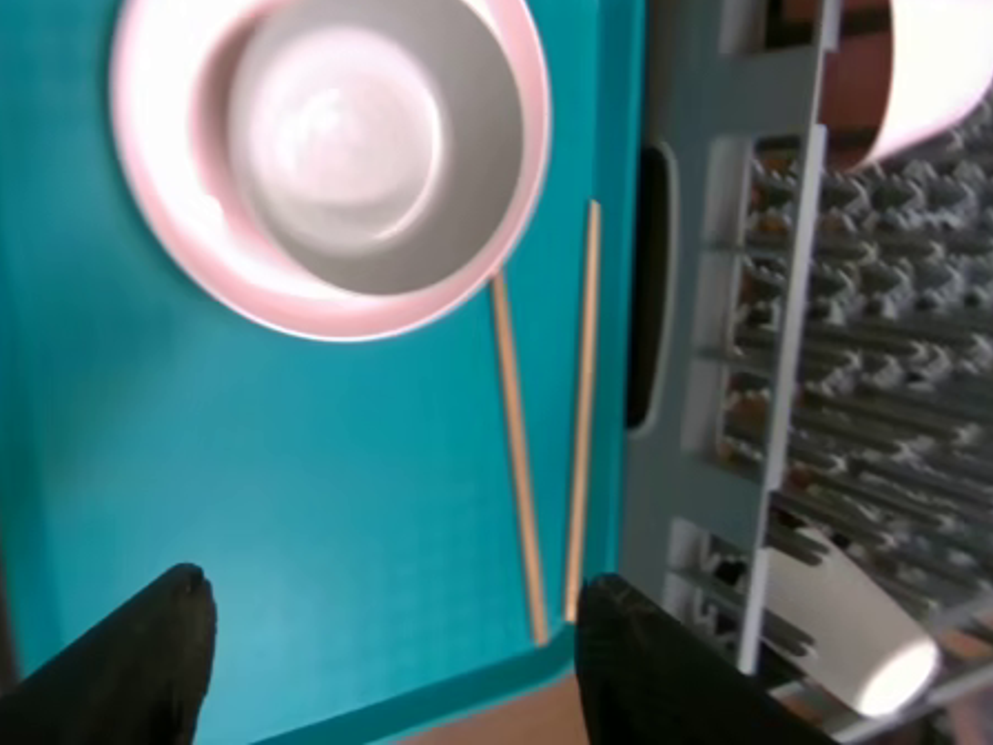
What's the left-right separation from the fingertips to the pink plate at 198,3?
left 3.0in
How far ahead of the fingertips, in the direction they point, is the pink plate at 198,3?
approximately 9.2in
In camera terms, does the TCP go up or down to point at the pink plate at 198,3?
up
